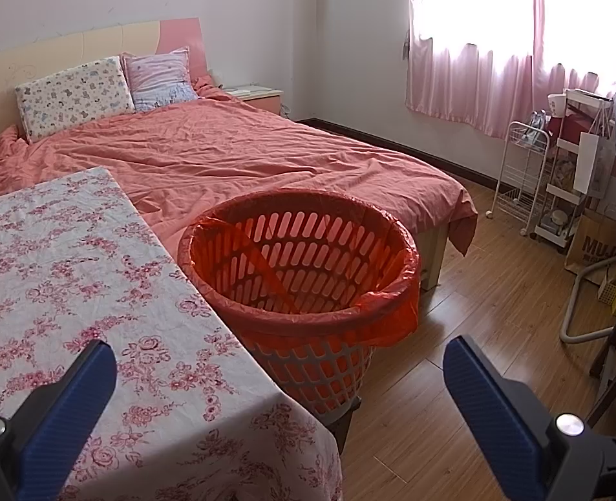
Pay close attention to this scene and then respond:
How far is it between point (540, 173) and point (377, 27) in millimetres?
1706

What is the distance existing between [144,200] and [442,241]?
1.08m

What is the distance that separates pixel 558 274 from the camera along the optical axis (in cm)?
167.5

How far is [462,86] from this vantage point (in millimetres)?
2332

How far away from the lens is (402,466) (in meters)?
0.93

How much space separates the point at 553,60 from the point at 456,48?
2.254ft

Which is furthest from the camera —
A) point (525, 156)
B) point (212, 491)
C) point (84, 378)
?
point (525, 156)

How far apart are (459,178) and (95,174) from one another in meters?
2.48

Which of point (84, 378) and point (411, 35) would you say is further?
point (411, 35)

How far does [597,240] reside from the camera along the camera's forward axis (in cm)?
153.7

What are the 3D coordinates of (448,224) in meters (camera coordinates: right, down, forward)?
(0.531, -0.094, 1.430)

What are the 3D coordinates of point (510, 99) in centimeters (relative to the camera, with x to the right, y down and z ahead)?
(125.0, -89.5, 207.0)

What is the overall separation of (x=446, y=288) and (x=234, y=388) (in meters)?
1.46

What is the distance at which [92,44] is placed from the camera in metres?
1.94

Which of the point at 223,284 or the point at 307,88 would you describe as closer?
the point at 223,284

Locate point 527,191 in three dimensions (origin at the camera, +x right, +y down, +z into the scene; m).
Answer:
(1.375, -0.352, 2.199)

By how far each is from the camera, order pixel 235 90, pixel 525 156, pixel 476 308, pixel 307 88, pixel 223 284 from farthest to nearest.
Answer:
1. pixel 307 88
2. pixel 235 90
3. pixel 525 156
4. pixel 476 308
5. pixel 223 284

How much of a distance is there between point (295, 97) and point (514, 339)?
2.74 metres

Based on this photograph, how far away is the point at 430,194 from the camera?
1242 millimetres

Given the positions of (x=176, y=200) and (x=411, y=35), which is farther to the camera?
(x=411, y=35)

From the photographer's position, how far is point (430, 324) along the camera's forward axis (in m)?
1.41

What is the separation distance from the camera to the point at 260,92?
8.827 feet

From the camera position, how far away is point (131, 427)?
238 mm
